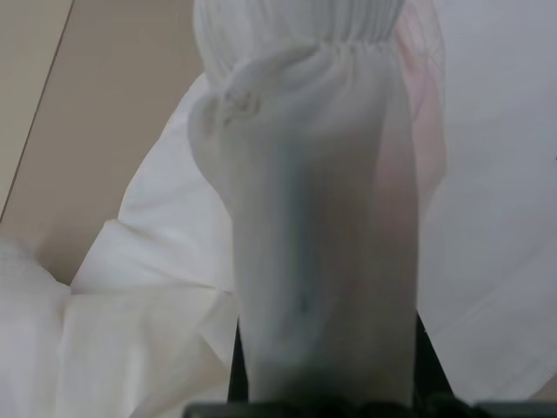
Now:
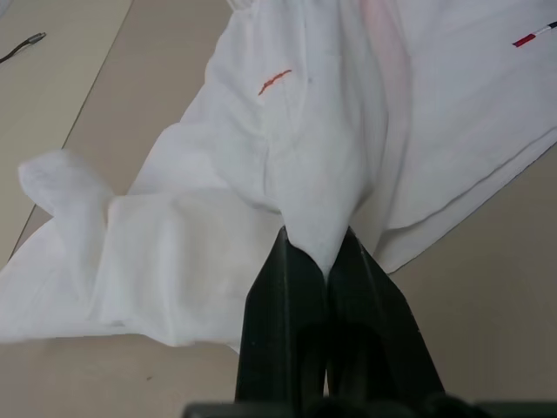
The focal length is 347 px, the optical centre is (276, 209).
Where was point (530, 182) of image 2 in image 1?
out of view
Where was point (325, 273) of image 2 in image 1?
moved
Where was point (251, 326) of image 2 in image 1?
on the gripper
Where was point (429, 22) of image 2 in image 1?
out of view
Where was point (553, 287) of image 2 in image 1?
out of view
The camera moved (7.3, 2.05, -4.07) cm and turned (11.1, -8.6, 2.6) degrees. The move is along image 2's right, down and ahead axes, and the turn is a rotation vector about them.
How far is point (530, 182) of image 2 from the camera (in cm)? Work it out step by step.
Same point in image 1: out of view, so can't triangulate
Depth: about 16.1 cm
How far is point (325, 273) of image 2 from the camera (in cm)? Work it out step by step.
Same point in image 1: it moved, so can't triangulate
Depth: about 6.7 cm
